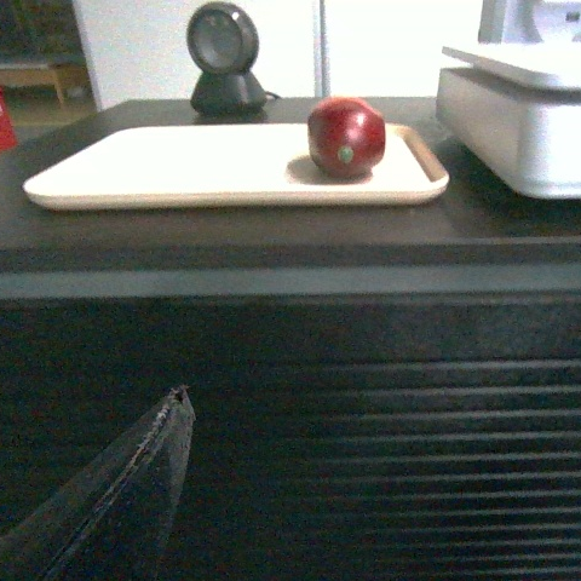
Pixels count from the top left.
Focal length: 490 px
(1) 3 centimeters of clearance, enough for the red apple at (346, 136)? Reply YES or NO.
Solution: NO.
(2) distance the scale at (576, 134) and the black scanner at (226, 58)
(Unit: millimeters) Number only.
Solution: 519
